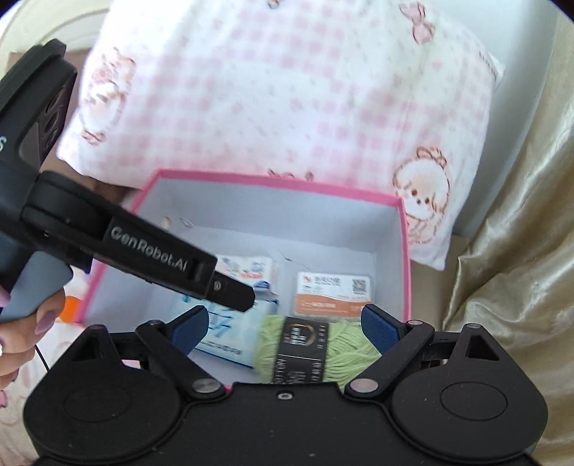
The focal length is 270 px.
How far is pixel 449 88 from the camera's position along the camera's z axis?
0.252 meters

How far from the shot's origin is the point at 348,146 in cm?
29.9

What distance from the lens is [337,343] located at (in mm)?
212

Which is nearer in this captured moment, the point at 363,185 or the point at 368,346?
the point at 368,346

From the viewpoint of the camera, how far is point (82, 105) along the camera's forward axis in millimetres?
273

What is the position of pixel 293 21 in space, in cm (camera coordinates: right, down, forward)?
(1.0, -28.0, 24.2)

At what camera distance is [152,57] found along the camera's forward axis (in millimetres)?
253

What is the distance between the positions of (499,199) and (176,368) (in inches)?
20.48

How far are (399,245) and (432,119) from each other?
0.598 ft

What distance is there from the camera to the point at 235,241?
358mm

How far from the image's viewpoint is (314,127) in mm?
302

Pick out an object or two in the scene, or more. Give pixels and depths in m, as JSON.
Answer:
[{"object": "pink checked pillow", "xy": [287, 93], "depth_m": 0.287}]

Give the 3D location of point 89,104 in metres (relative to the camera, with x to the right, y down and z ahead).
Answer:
(-0.286, -0.210, 0.268)

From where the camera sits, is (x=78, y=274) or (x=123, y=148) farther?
(x=78, y=274)

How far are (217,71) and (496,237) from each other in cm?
53.2

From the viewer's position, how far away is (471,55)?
0.228m

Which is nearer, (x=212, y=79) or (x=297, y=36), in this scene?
(x=297, y=36)

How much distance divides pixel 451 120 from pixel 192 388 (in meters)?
0.381
